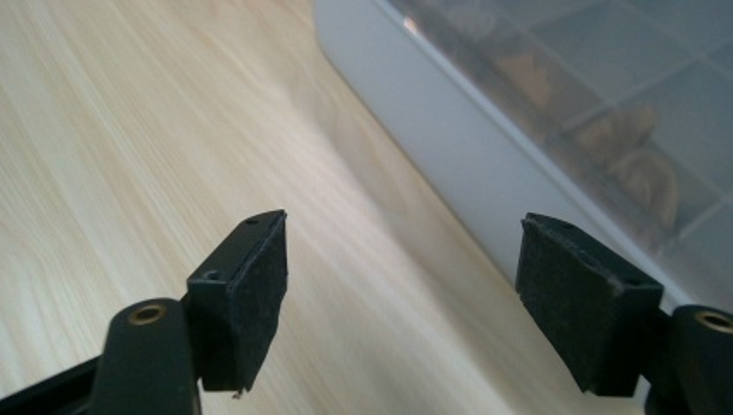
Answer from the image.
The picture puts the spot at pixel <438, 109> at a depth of 0.172 metres.
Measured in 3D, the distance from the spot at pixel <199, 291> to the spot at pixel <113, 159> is 0.175 metres.
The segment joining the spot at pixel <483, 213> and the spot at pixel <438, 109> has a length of 0.053 metres.
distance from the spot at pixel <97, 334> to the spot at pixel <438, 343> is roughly 0.146 metres
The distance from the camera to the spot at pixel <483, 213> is 0.180 metres.
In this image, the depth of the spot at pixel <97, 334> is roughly 0.157 metres.
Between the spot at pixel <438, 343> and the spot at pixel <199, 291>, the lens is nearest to the spot at pixel <199, 291>.
